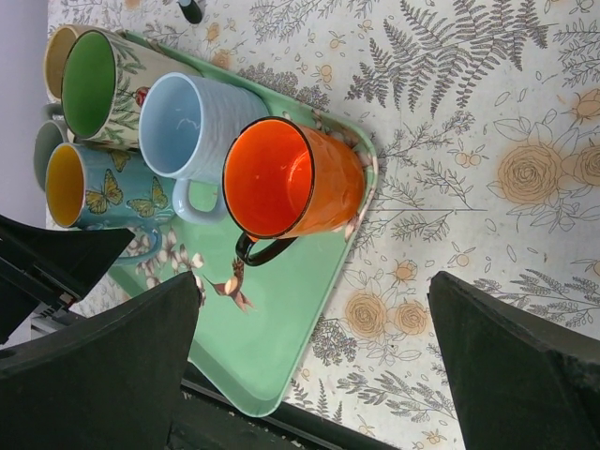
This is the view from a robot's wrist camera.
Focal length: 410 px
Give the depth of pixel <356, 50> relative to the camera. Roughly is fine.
35 centimetres.

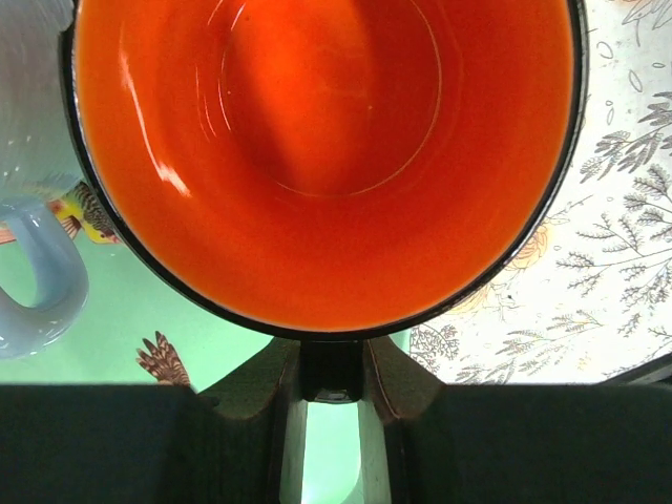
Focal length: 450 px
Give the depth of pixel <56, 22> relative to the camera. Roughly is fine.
12 centimetres.

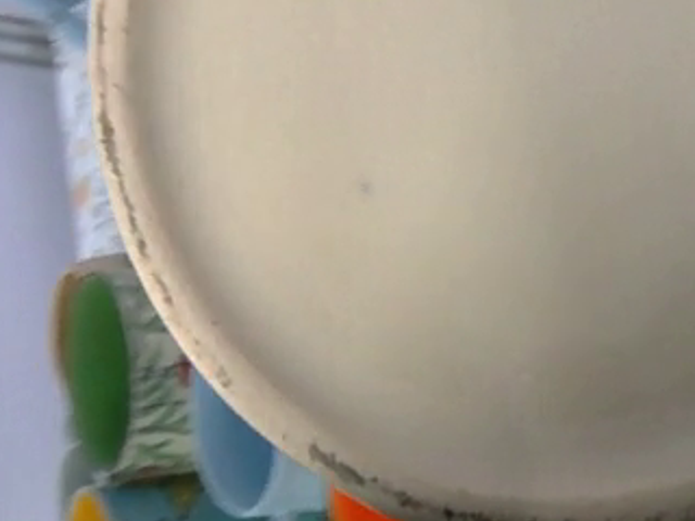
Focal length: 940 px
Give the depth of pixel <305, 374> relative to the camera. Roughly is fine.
10 centimetres.

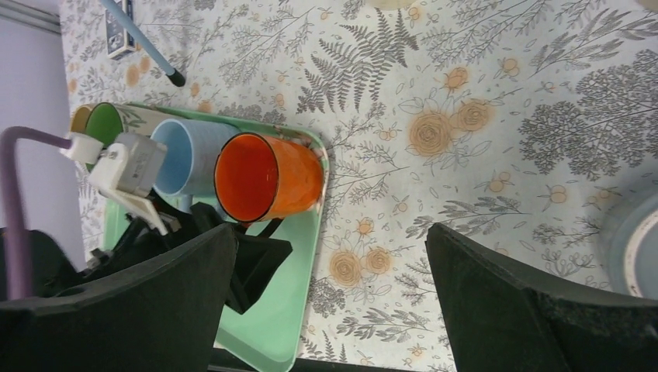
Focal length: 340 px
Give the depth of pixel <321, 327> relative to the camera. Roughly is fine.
40 centimetres.

